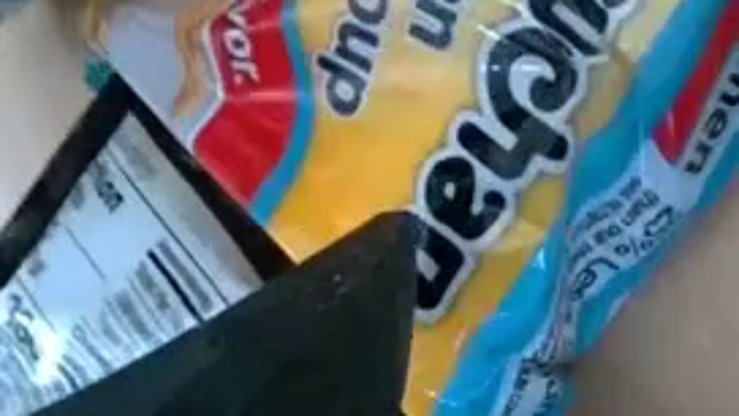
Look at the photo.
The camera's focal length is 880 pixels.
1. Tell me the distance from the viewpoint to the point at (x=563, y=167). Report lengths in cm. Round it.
I'd say 11 cm.
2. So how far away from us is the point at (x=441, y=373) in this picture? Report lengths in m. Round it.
Roughly 0.12 m.
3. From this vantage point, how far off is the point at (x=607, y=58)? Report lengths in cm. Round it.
Depth: 11 cm.
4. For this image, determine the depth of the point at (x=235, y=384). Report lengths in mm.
69 mm or so.
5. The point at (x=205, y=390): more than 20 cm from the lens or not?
No.
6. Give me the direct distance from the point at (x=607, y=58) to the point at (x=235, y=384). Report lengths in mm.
Around 63 mm, point to point.
